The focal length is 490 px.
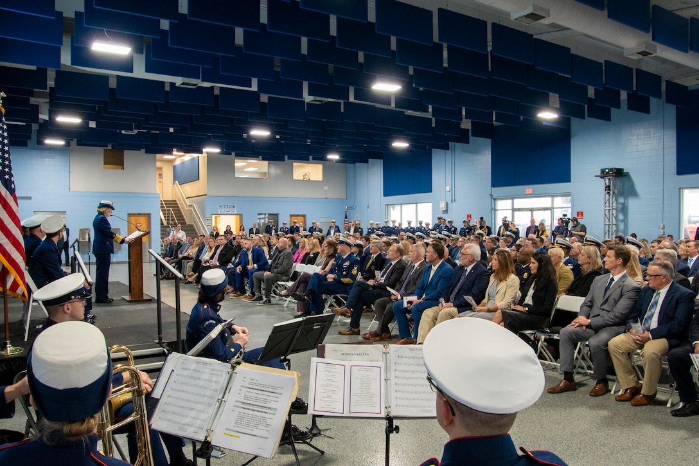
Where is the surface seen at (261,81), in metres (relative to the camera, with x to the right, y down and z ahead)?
(-1.92, -3.28, 10.56)

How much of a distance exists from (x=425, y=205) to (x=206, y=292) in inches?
790

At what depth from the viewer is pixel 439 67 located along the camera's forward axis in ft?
29.5

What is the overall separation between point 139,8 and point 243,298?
615cm

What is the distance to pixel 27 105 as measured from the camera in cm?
1218

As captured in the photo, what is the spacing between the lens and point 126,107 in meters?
12.2

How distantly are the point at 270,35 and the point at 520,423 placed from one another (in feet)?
22.7

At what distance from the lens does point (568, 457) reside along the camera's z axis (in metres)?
3.36

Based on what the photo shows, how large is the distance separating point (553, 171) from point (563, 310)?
13.2 m

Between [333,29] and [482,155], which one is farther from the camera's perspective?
[482,155]

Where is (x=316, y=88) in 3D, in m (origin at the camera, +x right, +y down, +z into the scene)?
(-0.74, -3.25, 10.93)

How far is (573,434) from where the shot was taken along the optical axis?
3.76 meters

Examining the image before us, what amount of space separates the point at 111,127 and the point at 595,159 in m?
15.6

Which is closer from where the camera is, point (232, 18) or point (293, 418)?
point (293, 418)

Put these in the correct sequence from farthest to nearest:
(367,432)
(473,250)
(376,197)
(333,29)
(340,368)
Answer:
(376,197) → (333,29) → (473,250) → (367,432) → (340,368)

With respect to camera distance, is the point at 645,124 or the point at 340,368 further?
the point at 645,124

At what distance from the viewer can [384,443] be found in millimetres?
3664

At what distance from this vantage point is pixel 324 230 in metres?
27.5

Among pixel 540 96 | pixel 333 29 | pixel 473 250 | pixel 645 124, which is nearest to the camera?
pixel 473 250

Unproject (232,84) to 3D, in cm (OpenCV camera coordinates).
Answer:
(-244, -309, 1012)

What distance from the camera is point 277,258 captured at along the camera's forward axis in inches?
410

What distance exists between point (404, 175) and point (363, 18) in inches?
690

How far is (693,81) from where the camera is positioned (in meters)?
13.8
